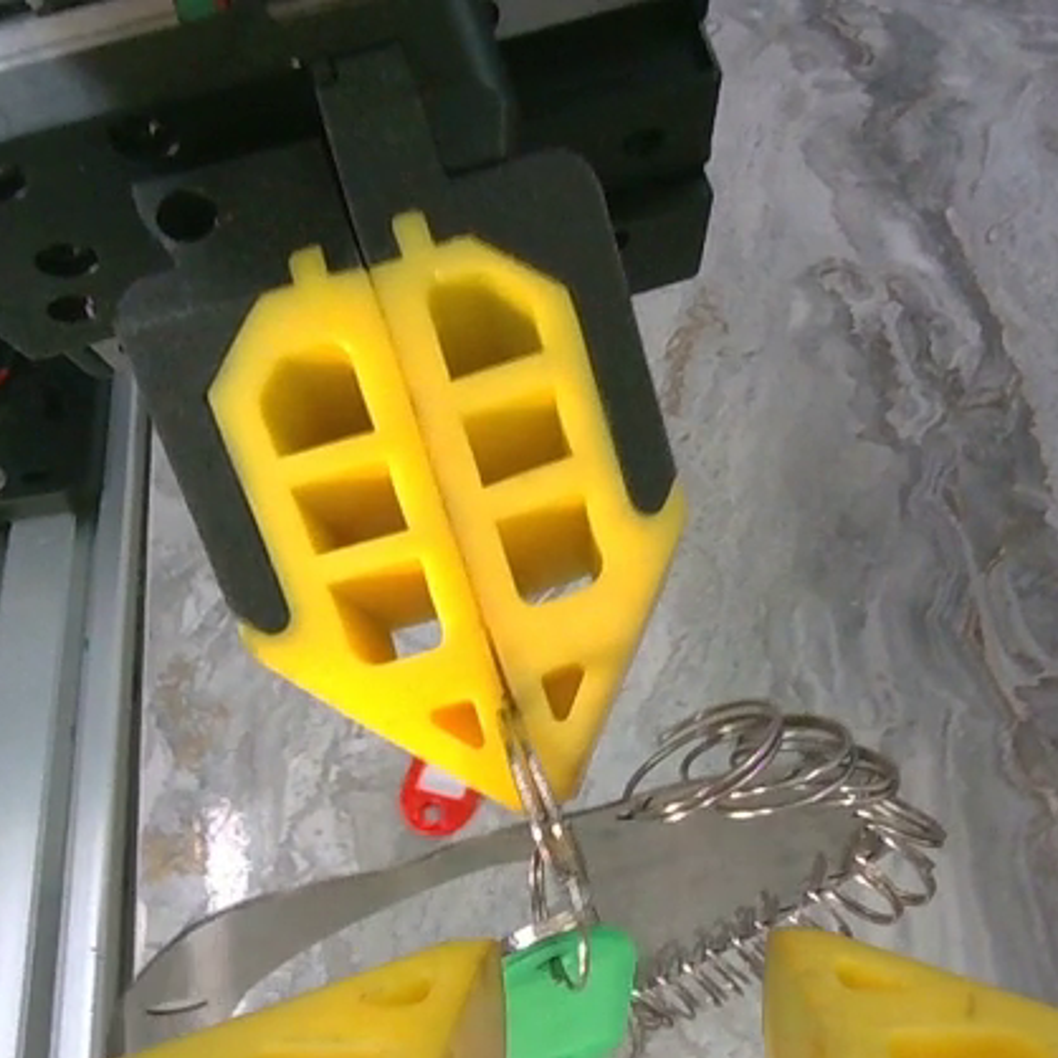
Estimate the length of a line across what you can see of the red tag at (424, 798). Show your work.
True span ≈ 2.3 cm
Edges: (400, 785), (468, 824)
Apparent span = √((468 − 400)² + (824 − 785)²) = 78 px
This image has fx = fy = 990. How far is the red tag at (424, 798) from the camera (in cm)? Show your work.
Depth = focal length × true span ÷ apparent span = 990 × 2.3 ÷ 78 = 29.2 cm
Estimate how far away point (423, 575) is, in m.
0.108
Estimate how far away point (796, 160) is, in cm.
45.1
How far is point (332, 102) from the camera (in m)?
0.099
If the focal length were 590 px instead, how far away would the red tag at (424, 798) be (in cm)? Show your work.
Depth = focal length × true span ÷ apparent span = 590 × 2.3 ÷ 78 = 17.4 cm
